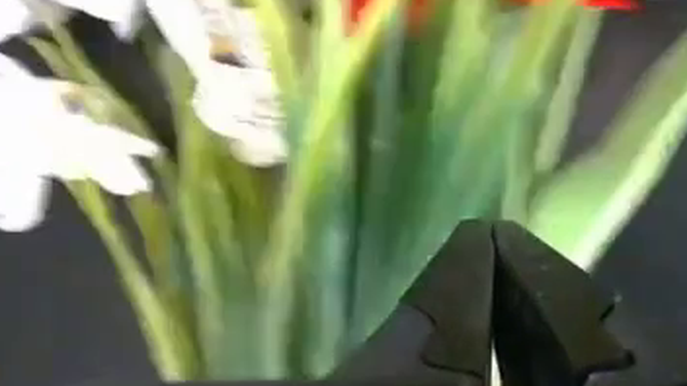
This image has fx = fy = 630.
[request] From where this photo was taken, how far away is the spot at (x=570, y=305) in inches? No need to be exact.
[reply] 3 in
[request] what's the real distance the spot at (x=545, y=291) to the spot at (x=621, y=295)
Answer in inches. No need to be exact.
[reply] 3 in
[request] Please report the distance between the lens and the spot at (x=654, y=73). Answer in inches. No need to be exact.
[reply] 5 in
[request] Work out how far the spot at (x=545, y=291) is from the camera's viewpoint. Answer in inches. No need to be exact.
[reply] 3 in
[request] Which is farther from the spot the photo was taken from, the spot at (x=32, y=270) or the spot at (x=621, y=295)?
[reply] the spot at (x=32, y=270)
